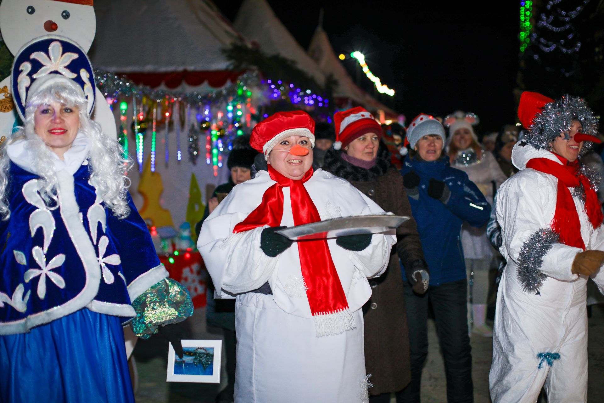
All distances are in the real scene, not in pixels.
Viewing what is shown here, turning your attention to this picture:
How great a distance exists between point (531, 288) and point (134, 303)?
2.03 meters

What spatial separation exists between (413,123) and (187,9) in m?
4.79

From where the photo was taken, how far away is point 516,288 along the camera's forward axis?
282 centimetres

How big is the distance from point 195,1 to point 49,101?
5.88 m

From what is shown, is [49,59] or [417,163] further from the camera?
[417,163]

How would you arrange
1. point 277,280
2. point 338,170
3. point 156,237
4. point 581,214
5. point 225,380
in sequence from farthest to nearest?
point 156,237, point 225,380, point 338,170, point 581,214, point 277,280

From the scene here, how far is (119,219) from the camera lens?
2420mm

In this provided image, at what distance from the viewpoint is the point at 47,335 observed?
2.17m

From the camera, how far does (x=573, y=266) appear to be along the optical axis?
8.21ft

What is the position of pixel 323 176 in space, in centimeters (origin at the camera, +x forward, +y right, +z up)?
(265, 11, 13)

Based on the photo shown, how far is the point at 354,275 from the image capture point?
2.51m

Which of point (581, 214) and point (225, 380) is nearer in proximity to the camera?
point (581, 214)

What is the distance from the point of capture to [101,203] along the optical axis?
2379 millimetres

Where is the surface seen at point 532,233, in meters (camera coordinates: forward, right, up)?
(2.68, 1.20, -0.17)

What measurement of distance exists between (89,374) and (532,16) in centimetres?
969

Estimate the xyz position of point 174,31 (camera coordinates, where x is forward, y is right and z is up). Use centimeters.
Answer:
(716, -179, 238)

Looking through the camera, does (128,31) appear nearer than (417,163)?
No

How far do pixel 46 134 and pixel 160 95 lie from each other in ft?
16.7

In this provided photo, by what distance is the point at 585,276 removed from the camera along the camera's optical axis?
2713 mm

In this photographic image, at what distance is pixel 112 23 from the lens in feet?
23.7

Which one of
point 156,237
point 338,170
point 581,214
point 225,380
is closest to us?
point 581,214

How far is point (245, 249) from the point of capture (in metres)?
2.29

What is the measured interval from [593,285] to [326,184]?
14.2 feet
